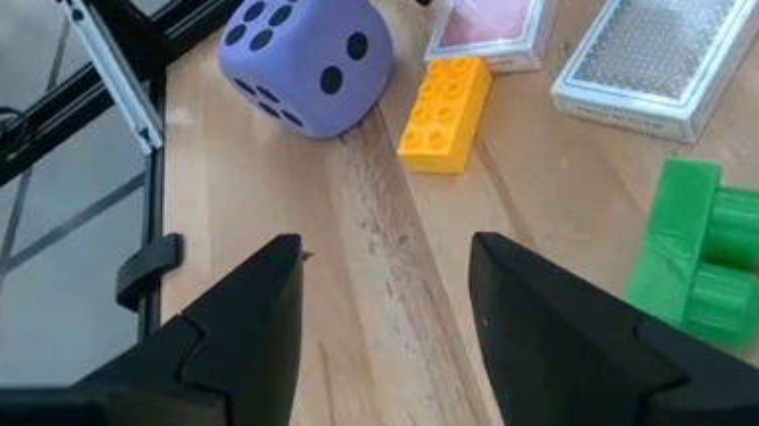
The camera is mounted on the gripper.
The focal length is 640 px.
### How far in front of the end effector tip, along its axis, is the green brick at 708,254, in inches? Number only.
4.1

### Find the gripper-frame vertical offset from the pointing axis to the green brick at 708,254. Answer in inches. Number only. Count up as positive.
-2.3

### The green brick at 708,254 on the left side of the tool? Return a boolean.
false

